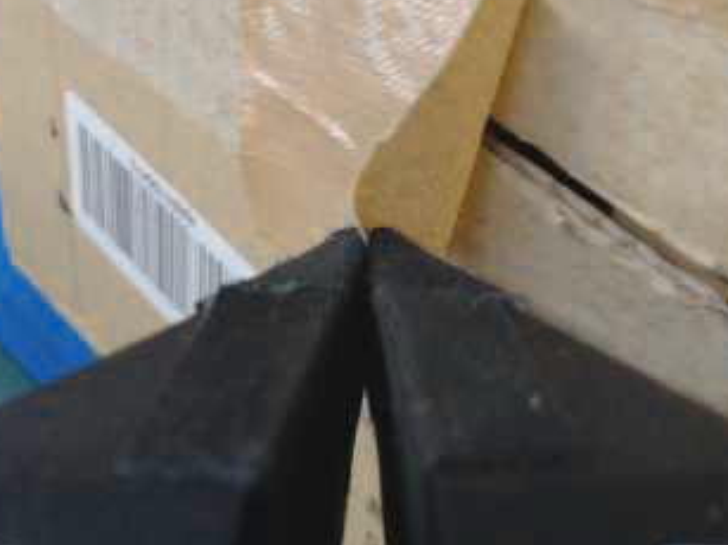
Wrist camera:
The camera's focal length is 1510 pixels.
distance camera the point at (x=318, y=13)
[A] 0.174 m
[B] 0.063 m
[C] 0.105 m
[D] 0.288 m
[A]
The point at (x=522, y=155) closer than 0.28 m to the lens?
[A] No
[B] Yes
[B]
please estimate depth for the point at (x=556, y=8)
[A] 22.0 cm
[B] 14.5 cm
[B]
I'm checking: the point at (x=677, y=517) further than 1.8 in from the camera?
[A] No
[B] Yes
[B]
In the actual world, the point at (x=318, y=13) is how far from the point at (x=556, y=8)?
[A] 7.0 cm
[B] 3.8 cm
[B]
